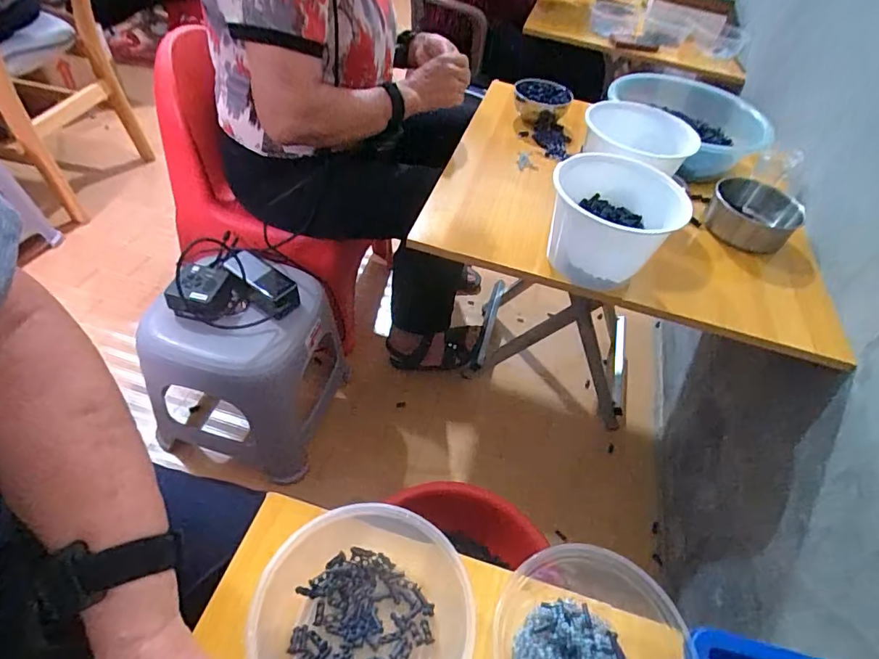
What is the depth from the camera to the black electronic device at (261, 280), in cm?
82.4
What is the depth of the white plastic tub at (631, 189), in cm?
63.0
